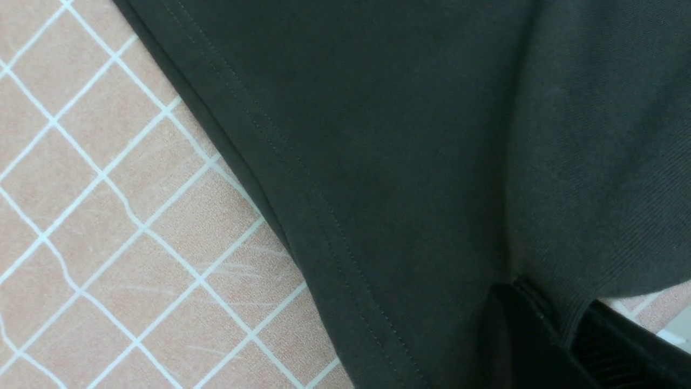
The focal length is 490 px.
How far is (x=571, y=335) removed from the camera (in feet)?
0.304

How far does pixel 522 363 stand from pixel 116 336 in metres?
0.237

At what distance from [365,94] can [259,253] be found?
9.6 cm

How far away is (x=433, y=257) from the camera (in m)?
0.212

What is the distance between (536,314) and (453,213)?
0.389 feet

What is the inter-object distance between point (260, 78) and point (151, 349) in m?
0.151

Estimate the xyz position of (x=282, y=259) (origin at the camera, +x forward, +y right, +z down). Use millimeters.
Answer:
(250, -33, 30)

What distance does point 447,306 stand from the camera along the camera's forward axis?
206 mm

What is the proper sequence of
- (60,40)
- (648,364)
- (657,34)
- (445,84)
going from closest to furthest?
(648,364) → (657,34) → (445,84) → (60,40)

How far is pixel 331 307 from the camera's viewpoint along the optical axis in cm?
21.0

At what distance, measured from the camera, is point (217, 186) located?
0.826 feet

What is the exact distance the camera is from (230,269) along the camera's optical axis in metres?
0.252

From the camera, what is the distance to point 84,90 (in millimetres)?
258

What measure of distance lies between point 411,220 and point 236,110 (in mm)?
101

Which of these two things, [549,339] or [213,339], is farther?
[213,339]

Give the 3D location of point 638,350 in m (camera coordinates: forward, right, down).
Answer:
(0.085, 0.051, 0.026)

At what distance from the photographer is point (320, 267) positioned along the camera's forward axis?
21.5 cm

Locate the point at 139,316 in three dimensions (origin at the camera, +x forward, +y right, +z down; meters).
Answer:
(0.257, -0.109, 0.061)

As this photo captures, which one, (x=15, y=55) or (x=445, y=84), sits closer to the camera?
(x=445, y=84)

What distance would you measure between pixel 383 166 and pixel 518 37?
3.27 inches

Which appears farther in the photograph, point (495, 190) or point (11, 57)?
point (11, 57)

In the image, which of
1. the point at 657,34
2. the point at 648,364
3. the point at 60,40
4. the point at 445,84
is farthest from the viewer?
the point at 60,40

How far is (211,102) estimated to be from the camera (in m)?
0.241
